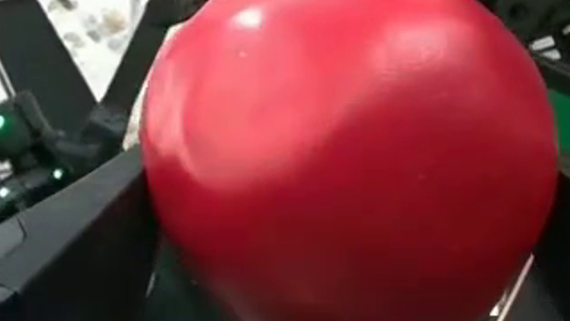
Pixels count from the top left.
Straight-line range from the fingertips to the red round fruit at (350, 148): 3.2 cm.
